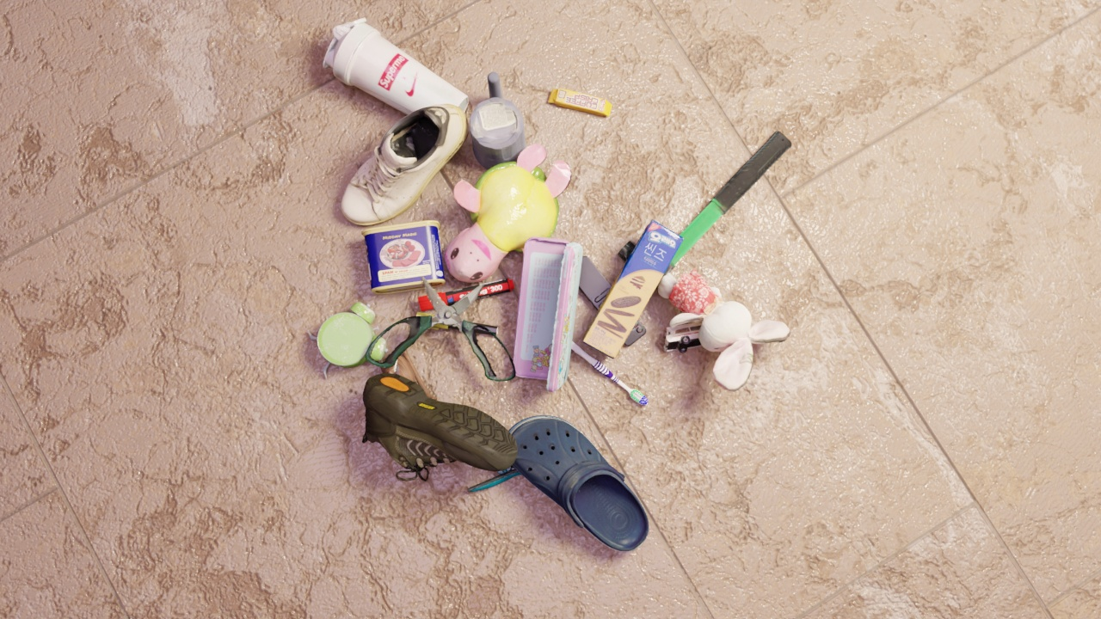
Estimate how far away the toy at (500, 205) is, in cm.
118.0
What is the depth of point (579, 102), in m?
1.232
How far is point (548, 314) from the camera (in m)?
1.085
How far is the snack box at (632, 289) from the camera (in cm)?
116.1
